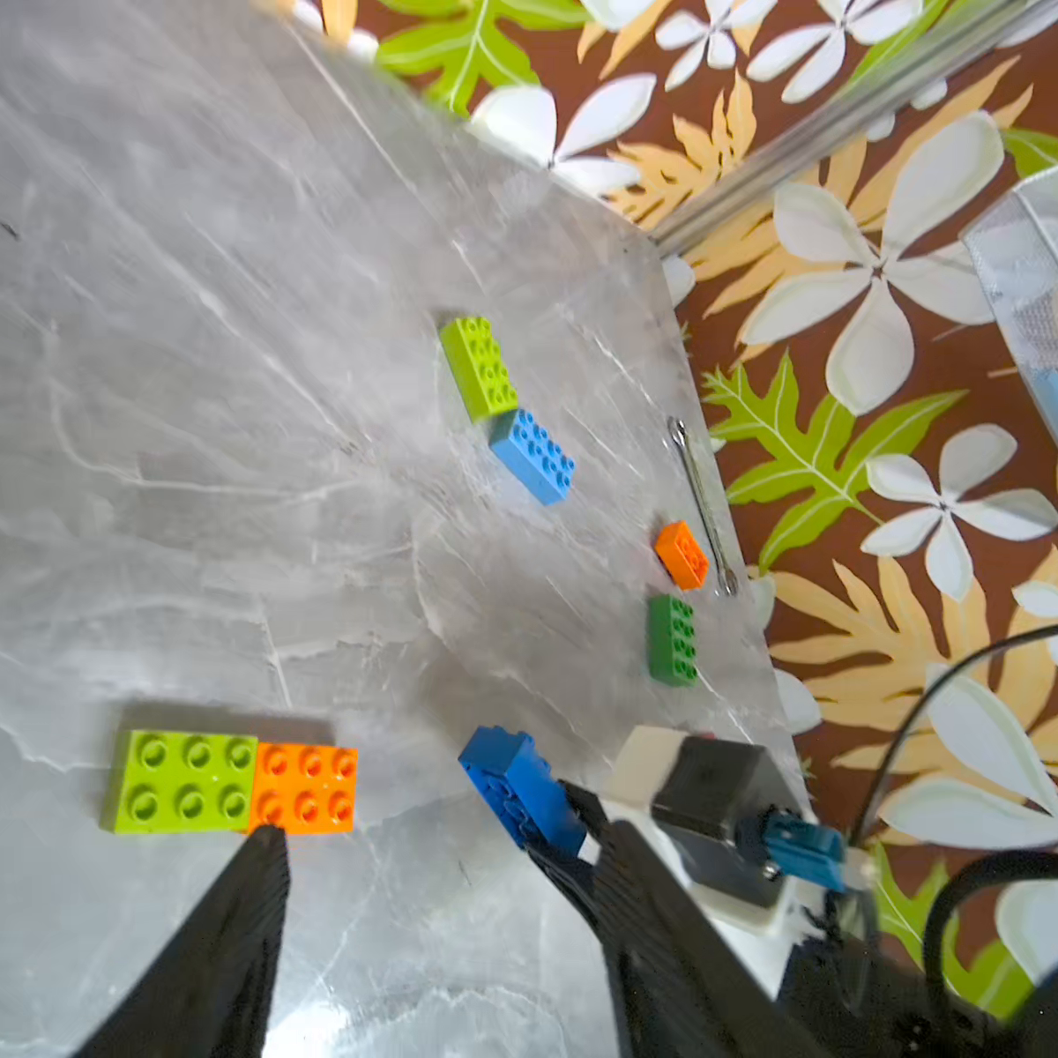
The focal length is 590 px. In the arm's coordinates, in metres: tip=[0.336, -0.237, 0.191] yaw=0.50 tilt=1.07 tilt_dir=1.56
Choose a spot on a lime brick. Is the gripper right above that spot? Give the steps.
Lime brick: at (178, 777)
Spot straight below the gripper: (138, 826)
Gap right in the image ≈ 0.010 m
Gap up in the image ≈ 0.015 m
Image right, in the arm's axes = (cos(yaw), sin(yaw)) = (cos(0.50), sin(0.50)) = (0.878, 0.479)
Image up, in the arm's axes = (-sin(yaw), cos(yaw)) = (-0.479, 0.878)
Move = gap right × image right + gap up × image up = 0.010 × (0.878, 0.479) + 0.015 × (-0.479, 0.878) = (0.002, 0.018) m
Goal = tip + move = (0.336, -0.237) + (0.002, 0.018) = (0.338, -0.219) m
Length of the move = √(0.002² + 0.018²) = 0.018 m
Lined up (within 0.02 m)? 0.018 < 0.02, so yes
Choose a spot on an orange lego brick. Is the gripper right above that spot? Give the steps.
Orange lego brick: at (308, 777)
Spot straight below the gripper: (138, 826)
Gap right in the image ≈ 0.063 m
Gap up in the image ≈ 0.016 m
Image right, in the arm's axes = (cos(yaw), sin(yaw)) = (cos(0.50), sin(0.50)) = (0.878, 0.479)
Image up, in the arm's axes = (-sin(yaw), cos(yaw)) = (-0.479, 0.878)
Move = gap right × image right + gap up × image up = 0.063 × (0.878, 0.479) + 0.016 × (-0.479, 0.878) = (0.048, 0.044) m
Goal = tip + move = (0.336, -0.237) + (0.048, 0.044) = (0.384, -0.193) m
Length of the move = √(0.048² + 0.044²) = 0.065 m
Lined up (within 0.02 m)? 0.065 ≥ 0.02, so no
